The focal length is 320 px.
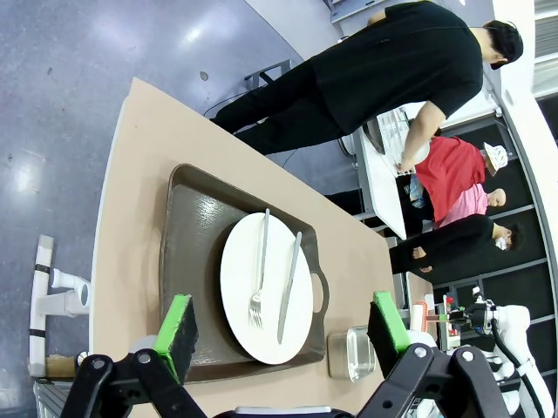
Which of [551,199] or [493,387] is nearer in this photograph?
[493,387]

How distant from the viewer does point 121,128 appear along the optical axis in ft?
1.23

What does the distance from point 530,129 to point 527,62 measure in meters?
0.88

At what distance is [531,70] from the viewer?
2.81m

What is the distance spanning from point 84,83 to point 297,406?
4.853 feet

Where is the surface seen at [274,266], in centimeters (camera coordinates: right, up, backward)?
(-0.8, -9.1, -54.5)

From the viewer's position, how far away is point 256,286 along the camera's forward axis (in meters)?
0.49

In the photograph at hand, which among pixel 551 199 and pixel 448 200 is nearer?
pixel 448 200

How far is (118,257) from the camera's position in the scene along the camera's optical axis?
1.083 feet

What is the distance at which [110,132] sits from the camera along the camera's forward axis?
1.26 m

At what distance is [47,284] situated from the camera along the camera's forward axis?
886 mm

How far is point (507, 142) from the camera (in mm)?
3301

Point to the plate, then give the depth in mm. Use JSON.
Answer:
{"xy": [235, 286], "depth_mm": 453}

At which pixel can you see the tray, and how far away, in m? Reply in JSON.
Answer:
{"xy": [187, 253], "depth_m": 0.416}

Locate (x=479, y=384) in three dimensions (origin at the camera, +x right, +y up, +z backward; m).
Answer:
(0.062, -0.053, -0.074)

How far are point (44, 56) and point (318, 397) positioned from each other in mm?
1607

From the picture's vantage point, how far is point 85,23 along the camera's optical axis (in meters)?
1.19

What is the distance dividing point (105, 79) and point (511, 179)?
13.979 ft

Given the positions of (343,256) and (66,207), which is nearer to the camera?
(343,256)
